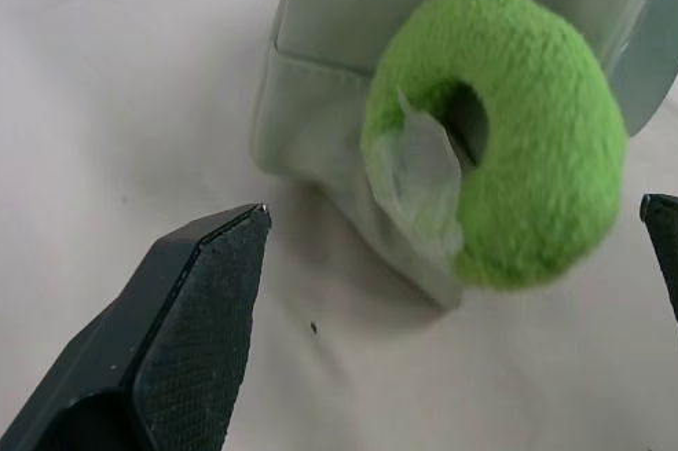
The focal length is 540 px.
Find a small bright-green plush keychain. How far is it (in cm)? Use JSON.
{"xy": [506, 222], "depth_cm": 9.0}
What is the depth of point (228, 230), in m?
0.085
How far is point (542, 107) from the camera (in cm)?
9.0
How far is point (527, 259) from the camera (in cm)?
8.7
